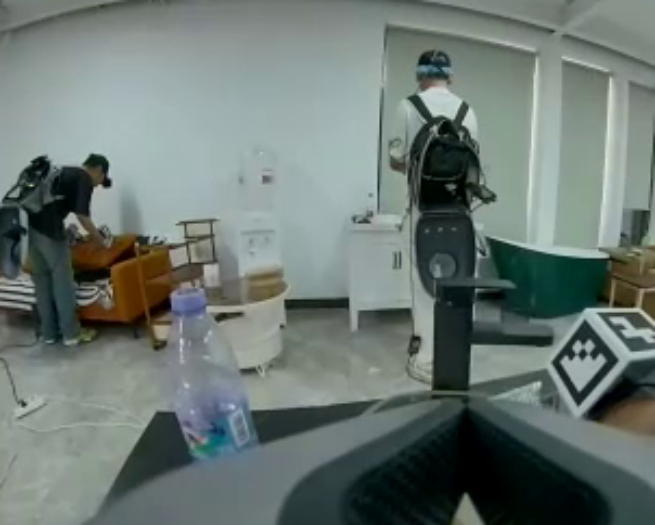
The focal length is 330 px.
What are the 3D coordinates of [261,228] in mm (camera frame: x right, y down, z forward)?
(-461, -228, 2394)

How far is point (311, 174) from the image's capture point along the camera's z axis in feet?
8.719

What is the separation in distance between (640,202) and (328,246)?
3.479 meters

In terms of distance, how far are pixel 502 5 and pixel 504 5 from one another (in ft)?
0.074

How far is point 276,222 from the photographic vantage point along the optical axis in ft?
7.916

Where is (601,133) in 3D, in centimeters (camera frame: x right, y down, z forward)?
(273.2, -138.7, 242.2)

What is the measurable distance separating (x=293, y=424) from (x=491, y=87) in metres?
3.095

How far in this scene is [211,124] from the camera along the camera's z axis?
8.566 ft

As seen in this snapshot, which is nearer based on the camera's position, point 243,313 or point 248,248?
point 243,313

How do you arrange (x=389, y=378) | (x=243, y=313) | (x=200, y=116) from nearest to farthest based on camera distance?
(x=389, y=378) → (x=243, y=313) → (x=200, y=116)

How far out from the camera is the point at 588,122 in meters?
2.416

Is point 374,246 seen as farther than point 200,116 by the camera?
No

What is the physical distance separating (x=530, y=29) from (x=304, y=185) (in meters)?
2.560

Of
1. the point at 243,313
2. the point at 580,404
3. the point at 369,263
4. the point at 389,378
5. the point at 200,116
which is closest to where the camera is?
the point at 580,404

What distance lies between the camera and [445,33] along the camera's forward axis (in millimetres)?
2363

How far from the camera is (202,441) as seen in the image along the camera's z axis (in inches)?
12.31

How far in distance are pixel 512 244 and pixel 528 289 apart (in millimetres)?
385

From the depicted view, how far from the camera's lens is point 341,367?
6.304ft

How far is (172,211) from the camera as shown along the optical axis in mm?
2749

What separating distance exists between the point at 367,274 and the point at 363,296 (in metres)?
0.162

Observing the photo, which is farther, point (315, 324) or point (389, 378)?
point (315, 324)

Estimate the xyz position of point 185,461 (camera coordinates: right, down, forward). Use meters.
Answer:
(-0.176, 0.222, 0.367)

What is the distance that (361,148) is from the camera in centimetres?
260.3
